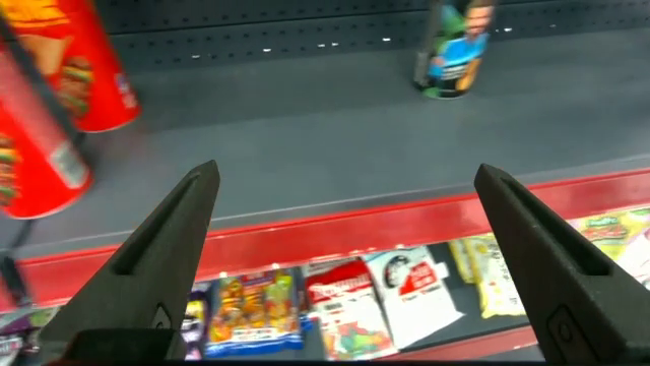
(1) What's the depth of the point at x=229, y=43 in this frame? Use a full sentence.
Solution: The depth of the point at x=229, y=43 is 468 millimetres.
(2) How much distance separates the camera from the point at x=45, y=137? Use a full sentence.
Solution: As far as I can tell, the point at x=45, y=137 is 254 millimetres from the camera.
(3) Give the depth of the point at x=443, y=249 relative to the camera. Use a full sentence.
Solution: The depth of the point at x=443, y=249 is 742 millimetres.
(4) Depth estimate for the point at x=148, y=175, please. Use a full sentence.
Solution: The distance from the camera to the point at x=148, y=175 is 310 millimetres.
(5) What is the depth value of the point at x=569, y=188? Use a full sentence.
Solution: In this image, the depth of the point at x=569, y=188 is roughly 295 millimetres.
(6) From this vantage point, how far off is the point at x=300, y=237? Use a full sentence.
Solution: The distance between the lens and the point at x=300, y=237 is 272 millimetres.
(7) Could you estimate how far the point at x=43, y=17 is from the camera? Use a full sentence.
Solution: The point at x=43, y=17 is at a depth of 285 millimetres.
